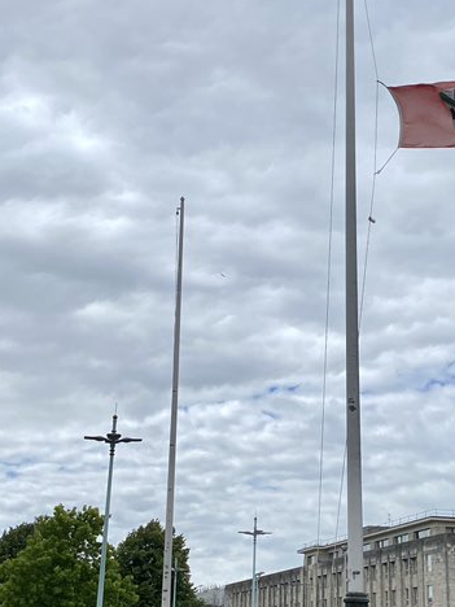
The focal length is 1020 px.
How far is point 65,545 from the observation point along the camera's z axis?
43.8 m

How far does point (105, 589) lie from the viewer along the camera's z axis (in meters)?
44.5

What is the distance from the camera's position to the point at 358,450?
11643mm

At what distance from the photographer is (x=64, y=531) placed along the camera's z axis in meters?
44.3

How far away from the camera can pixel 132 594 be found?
158 ft

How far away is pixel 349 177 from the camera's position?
13101 mm

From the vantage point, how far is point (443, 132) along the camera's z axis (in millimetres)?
13611

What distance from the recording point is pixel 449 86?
13814 millimetres

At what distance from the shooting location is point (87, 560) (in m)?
44.3
